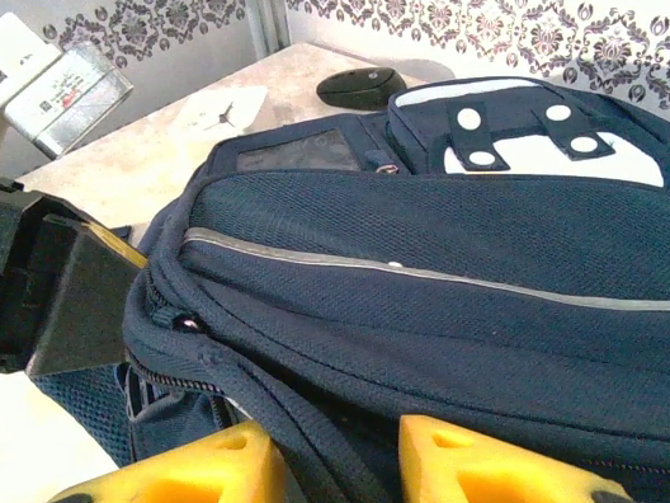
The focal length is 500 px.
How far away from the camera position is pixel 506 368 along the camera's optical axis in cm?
11.5

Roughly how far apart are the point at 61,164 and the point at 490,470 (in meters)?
0.560

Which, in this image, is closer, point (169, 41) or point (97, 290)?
point (97, 290)

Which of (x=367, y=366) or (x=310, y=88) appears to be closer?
(x=367, y=366)

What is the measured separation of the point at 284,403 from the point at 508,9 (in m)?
0.482

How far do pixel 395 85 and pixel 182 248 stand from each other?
445mm

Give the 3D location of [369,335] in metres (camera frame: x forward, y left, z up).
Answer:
(0.117, -0.008, -0.020)

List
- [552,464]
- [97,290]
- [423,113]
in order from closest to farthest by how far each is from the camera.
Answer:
[552,464], [97,290], [423,113]

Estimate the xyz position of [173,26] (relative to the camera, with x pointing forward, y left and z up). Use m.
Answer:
(0.624, 0.203, 0.282)

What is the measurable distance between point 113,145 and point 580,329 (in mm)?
526

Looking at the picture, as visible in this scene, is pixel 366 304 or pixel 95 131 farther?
pixel 95 131

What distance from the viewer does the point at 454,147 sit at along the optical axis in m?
0.293

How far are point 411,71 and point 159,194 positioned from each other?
0.323 meters

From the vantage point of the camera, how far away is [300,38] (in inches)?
27.46

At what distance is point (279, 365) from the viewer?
3.91 inches

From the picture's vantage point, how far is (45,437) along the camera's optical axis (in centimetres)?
29.6

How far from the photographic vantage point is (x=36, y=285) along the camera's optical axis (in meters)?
0.192

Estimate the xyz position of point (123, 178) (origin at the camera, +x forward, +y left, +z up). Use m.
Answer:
(0.491, 0.208, 0.072)

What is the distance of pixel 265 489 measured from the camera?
0.071m

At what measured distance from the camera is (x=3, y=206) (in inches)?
6.79

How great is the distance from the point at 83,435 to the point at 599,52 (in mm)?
487

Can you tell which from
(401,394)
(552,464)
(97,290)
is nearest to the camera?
(552,464)

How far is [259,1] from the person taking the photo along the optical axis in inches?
26.43
